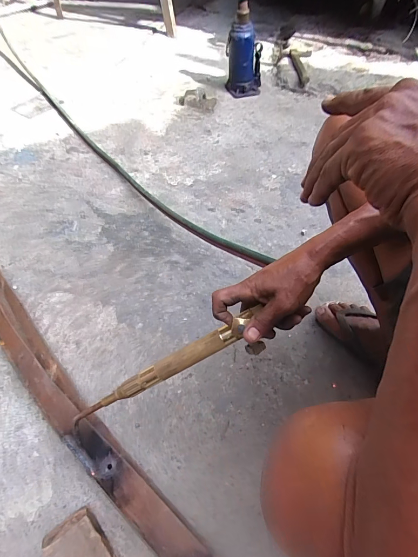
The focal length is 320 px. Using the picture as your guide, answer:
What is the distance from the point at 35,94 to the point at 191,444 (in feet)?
4.412

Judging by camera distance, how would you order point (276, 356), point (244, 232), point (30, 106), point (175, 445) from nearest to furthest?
point (175, 445) → point (276, 356) → point (244, 232) → point (30, 106)

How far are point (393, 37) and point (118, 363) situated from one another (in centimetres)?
183.9

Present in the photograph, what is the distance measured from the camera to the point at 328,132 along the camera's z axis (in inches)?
19.17

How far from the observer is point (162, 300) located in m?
0.717

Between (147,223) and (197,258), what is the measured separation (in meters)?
0.180

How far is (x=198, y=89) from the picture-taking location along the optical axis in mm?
1346

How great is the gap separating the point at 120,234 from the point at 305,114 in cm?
84.2

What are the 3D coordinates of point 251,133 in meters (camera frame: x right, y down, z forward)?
(0.150, -0.483, 1.157)

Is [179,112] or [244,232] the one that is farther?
[179,112]

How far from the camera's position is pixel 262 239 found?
837 millimetres

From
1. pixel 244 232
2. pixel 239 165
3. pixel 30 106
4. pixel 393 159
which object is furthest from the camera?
pixel 30 106

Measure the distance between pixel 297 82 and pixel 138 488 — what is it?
4.953 feet

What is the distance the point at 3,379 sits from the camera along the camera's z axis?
2.003 feet

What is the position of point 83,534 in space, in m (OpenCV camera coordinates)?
(-0.172, 0.354, 0.418)

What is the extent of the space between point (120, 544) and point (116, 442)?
14.3cm

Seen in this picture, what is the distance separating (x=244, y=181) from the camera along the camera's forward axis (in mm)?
1006

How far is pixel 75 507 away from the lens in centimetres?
47.5

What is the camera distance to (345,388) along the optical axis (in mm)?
576

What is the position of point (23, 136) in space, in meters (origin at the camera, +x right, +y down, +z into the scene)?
(-0.584, -0.440, 1.119)

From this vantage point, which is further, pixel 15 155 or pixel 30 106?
pixel 30 106

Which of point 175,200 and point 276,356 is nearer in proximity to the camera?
point 276,356

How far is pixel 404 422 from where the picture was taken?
138mm
